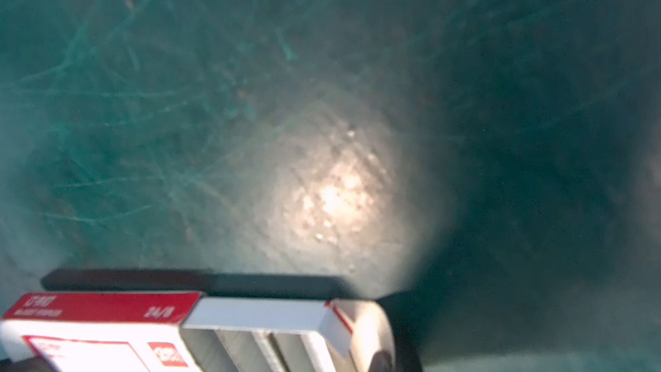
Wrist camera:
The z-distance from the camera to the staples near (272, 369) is 103 millimeters.
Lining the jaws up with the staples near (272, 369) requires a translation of 29 millimeters left and 8 millimeters down.
